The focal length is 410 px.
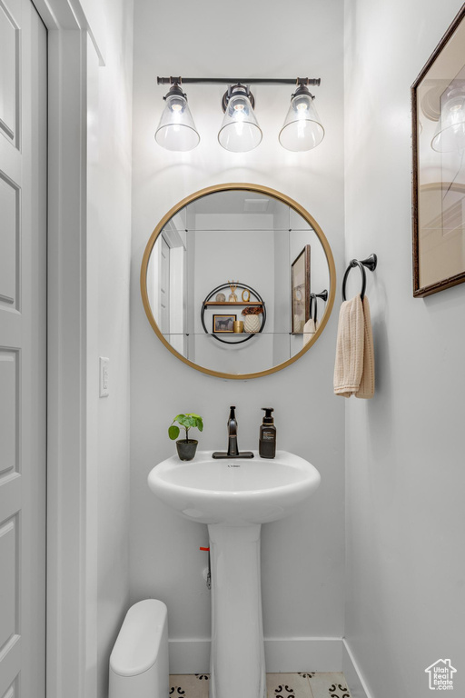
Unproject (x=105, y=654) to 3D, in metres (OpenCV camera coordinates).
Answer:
(-0.38, 0.91, 1.23)

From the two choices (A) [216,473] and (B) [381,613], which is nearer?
(B) [381,613]

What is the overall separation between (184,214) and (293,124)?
52cm

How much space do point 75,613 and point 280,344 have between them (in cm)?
106

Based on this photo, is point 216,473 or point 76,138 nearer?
point 76,138

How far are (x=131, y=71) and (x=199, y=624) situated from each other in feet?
7.10

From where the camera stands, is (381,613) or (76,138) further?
(381,613)

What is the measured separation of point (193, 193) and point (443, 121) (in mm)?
963

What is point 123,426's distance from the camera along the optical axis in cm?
150

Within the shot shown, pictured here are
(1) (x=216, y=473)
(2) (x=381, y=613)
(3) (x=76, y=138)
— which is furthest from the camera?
(1) (x=216, y=473)

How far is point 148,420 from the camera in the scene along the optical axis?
1613 millimetres

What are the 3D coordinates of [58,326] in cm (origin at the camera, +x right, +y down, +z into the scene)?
(-43, -6, 103)

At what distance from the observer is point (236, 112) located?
4.94ft

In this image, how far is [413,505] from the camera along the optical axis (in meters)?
1.04

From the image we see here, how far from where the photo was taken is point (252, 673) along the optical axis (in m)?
1.32

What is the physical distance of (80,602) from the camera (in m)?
1.03

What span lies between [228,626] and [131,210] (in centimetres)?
152

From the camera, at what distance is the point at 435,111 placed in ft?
2.98

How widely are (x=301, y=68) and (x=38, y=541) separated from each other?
186 cm

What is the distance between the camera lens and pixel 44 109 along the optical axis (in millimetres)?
1026

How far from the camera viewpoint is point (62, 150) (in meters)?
1.03

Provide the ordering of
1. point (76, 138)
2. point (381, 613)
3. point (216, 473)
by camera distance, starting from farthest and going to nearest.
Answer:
point (216, 473), point (381, 613), point (76, 138)

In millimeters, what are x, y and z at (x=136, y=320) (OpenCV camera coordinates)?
(-374, -112, 1614)
